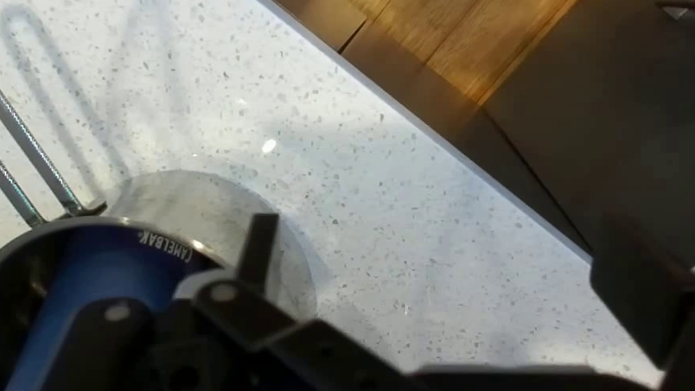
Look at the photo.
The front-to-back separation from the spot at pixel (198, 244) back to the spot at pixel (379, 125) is 7.9 centimetres.
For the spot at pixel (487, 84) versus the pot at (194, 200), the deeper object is the spot at pixel (487, 84).
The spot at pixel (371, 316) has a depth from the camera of 38.2 centimetres.
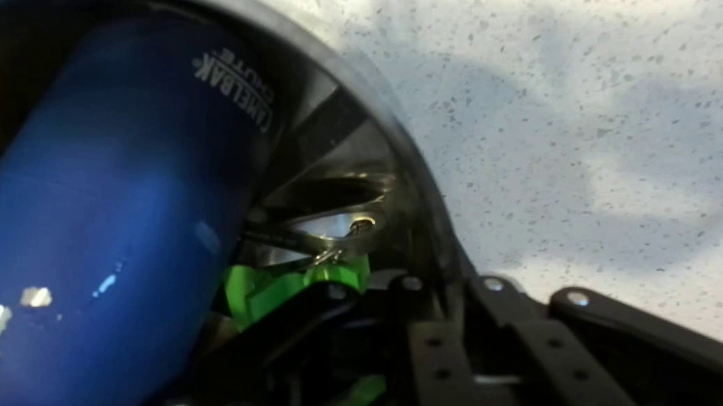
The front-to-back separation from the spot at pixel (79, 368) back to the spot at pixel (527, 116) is 14.8 centimetres.
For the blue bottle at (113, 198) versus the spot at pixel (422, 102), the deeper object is the spot at pixel (422, 102).
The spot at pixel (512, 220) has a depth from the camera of 27.5 centimetres.
